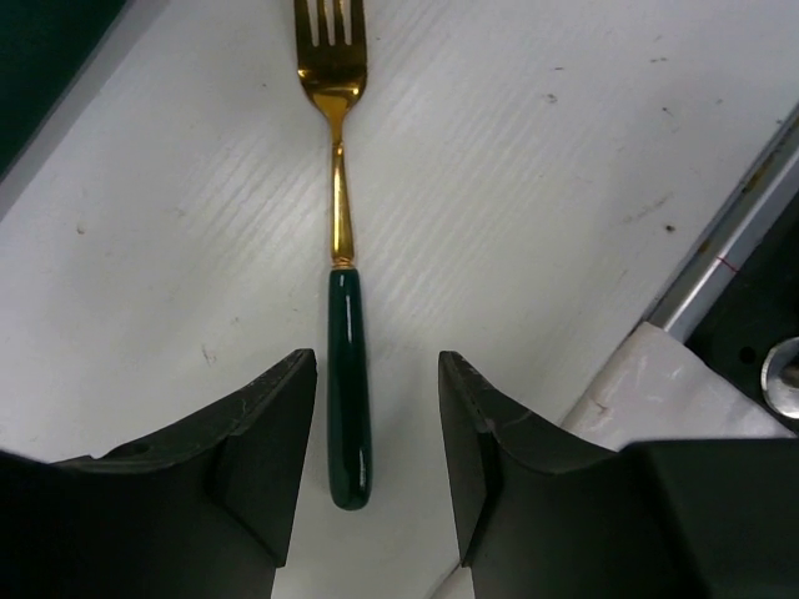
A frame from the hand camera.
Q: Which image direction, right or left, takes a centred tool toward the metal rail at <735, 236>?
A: Right
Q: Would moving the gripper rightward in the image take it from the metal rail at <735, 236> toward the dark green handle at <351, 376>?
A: No
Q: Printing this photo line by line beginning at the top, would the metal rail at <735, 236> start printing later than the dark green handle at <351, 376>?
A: No
